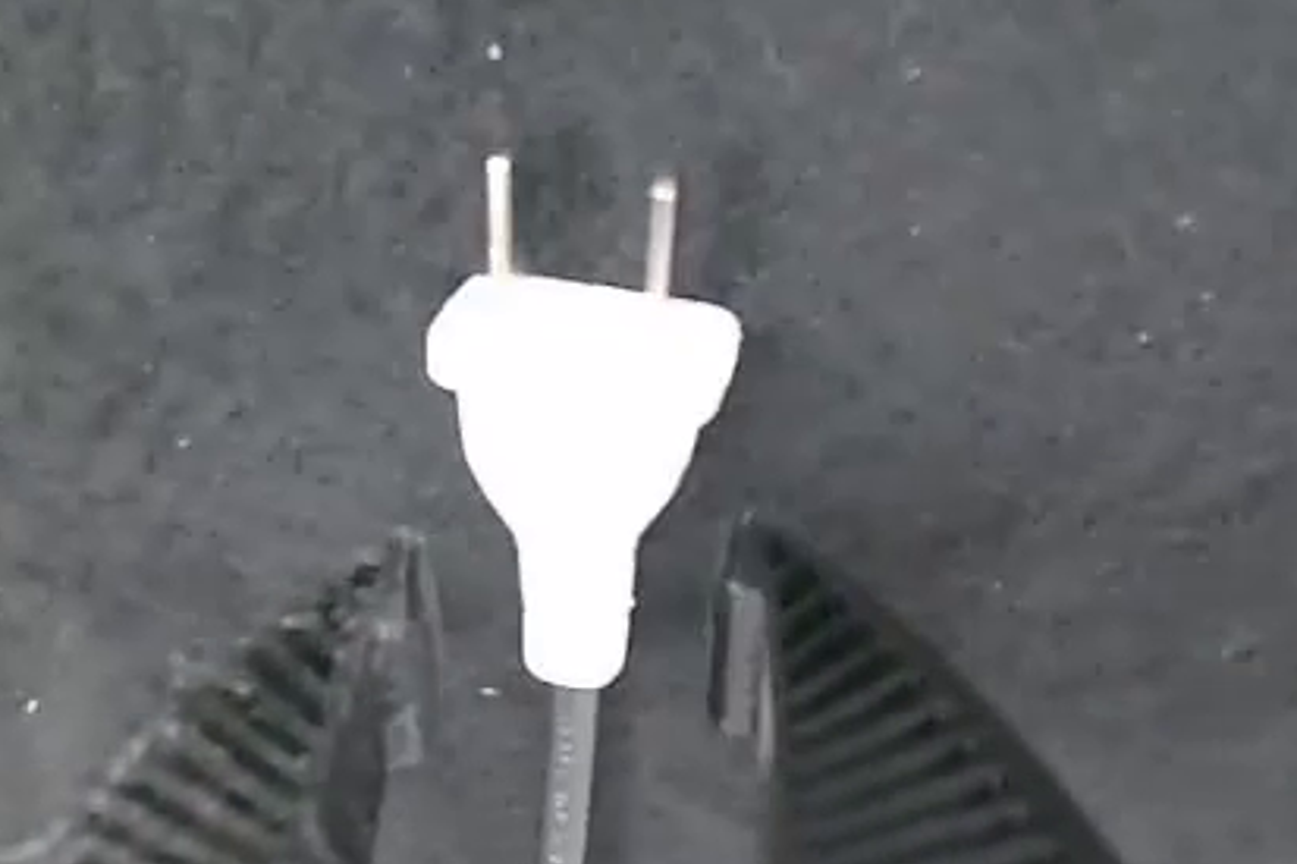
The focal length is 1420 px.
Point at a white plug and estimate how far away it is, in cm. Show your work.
Location: (585, 388)
Endpoints: (428, 368), (689, 460)
Span in pixels = sqrt((689 - 428)^2 + (460 - 368)^2) = 277 px
Physical span ≈ 2.3 cm
Depth = focal length * physical span / span in pixels = 1420 * 2.3 / 277 = 11.8 cm
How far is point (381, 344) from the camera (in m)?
0.126
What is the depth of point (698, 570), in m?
0.136
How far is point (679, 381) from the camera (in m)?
0.113
